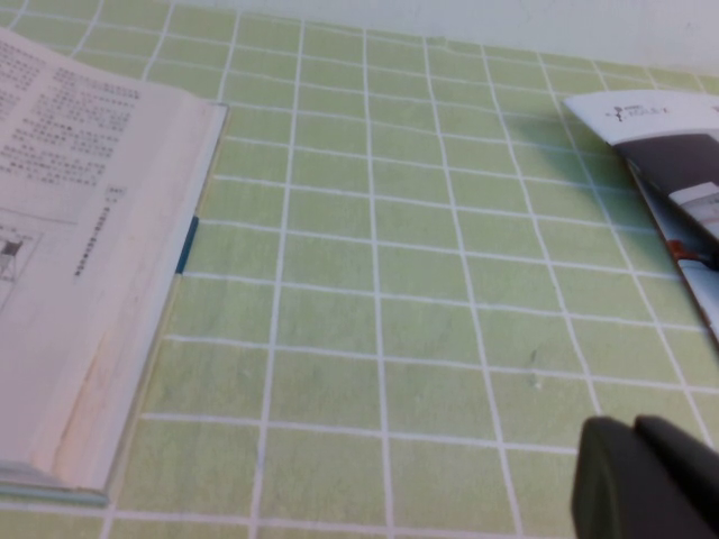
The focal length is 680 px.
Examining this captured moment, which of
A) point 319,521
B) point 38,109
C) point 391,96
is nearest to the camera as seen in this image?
point 319,521

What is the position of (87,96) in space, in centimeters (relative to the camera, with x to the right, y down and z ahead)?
(-15.4, -10.7, 39.1)

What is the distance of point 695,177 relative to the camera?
0.419 metres

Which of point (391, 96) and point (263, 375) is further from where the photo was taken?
point (391, 96)

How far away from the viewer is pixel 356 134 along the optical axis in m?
0.440

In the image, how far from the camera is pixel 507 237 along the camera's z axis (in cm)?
39.4

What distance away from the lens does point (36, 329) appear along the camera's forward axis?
0.908 feet

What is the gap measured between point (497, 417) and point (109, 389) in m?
0.165

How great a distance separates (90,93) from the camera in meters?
0.393

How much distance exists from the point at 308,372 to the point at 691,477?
21.9 centimetres

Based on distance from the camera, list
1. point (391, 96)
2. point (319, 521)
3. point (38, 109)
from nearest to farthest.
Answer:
point (319, 521)
point (38, 109)
point (391, 96)

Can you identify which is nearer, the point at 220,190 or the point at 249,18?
the point at 220,190

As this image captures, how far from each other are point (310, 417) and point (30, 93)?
0.239 meters

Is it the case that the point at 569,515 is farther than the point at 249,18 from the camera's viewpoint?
No

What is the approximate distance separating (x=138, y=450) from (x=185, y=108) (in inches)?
9.04

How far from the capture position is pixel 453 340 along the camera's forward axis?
332 millimetres

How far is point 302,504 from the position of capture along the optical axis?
0.260 m

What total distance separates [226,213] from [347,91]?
16.0 cm

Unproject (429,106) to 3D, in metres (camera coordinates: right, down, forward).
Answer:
(0.051, -0.126, 0.482)

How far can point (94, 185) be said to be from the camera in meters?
0.342

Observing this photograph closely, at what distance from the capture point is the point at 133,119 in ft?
1.279

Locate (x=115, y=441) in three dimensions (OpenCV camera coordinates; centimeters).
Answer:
(-9.2, 6.0, 26.0)

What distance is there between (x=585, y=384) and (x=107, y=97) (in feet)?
1.002
